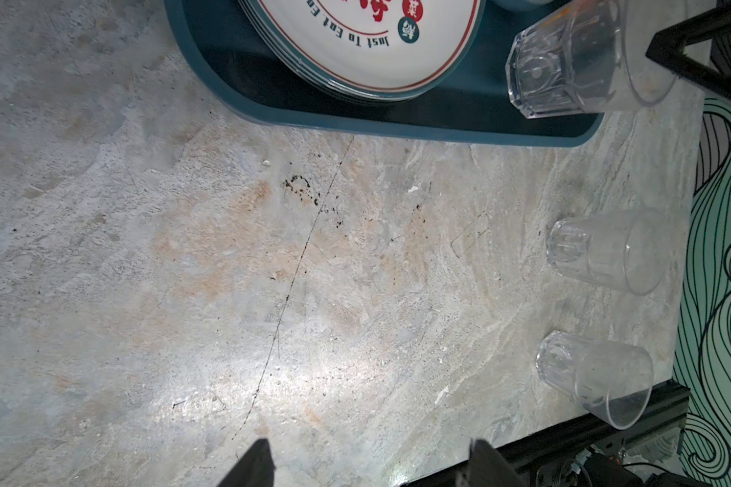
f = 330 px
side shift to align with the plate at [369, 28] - right by 0.3 centimeters
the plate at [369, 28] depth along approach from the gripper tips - 22.9 centimeters
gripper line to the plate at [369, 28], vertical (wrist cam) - up by 12.5 centimeters
